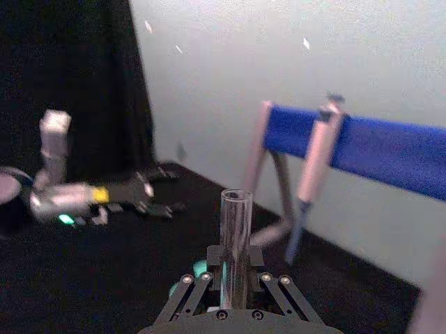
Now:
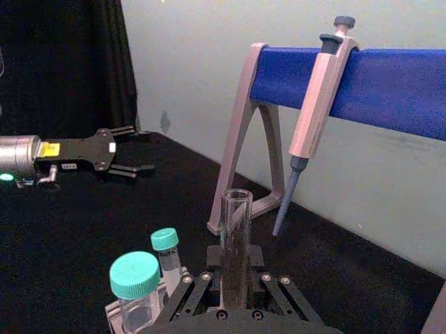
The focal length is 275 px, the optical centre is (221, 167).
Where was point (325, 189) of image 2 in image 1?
[331, 218]
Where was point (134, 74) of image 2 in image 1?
[152, 110]
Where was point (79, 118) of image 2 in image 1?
[103, 152]
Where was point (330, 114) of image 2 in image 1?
[329, 165]
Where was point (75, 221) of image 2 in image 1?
[115, 252]
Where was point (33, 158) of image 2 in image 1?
[89, 204]
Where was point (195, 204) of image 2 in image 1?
[217, 233]
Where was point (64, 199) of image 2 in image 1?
[102, 231]
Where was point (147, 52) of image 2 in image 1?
[164, 93]
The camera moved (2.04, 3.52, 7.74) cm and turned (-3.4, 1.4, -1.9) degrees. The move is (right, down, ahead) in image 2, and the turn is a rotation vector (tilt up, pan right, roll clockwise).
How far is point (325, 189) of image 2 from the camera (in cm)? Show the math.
Match in image 1: (331, 218)
Lens distortion: small
Corrected for the turn = (331, 218) rotated by (3.4, -1.4, 1.9) degrees = (321, 204)
Parallax in y = 204 − 189 = 15 px
Pixels from centre = 204 − 167 = 37 px
Depth = (focal length × move down − pixels from centre × move ahead) / parallax = (275 × 3.52 − 37 × 7.74) / 15 = (968 − 286.38) / 15 = 681.62 / 15 = 45.4 cm
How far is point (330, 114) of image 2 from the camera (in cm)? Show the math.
Match in image 1: (329, 165)
Lens distortion: small
Corrected for the turn = (329, 165) rotated by (3.4, -1.4, 1.9) degrees = (322, 152)
Parallax in y = 152 − 114 = 38 px
Pixels from centre = 152 − 167 = -15 px
Depth = (focal length × move down − pixels from centre × move ahead) / parallax = (275 × 3.52 − (-15) × 7.74) / 38 = (968 − (-116.1)) / 38 = 1084.1 / 38 = 28.5 cm
